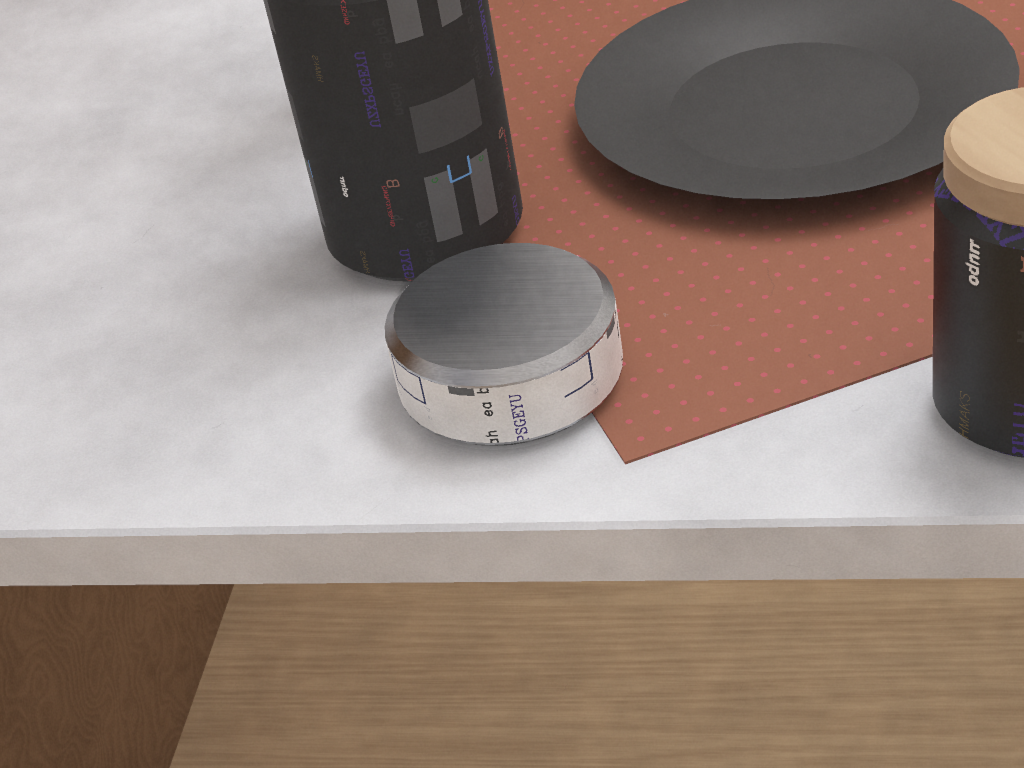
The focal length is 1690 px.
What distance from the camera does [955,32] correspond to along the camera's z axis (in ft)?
2.50

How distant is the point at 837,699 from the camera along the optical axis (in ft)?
4.87

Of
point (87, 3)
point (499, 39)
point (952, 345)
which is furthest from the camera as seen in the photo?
point (87, 3)

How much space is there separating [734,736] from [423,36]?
0.98 metres

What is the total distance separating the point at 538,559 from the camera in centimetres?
58.3

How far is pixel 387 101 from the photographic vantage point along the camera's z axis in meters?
0.64

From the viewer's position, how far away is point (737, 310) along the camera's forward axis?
0.65m

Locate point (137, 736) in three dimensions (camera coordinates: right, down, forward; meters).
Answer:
(-0.325, 0.306, 1.469)

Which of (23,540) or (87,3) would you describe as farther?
(87,3)

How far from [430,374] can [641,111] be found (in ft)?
0.72

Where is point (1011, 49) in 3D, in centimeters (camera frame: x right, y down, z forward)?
(21.8, -14.6, 73.8)

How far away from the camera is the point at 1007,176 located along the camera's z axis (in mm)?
503

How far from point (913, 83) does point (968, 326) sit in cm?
24.5

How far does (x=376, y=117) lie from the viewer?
2.103ft

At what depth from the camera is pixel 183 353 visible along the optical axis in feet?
2.24

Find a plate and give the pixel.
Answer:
(789, 92)

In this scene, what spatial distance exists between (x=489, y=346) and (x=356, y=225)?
4.39 inches

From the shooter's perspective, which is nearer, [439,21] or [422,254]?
[439,21]
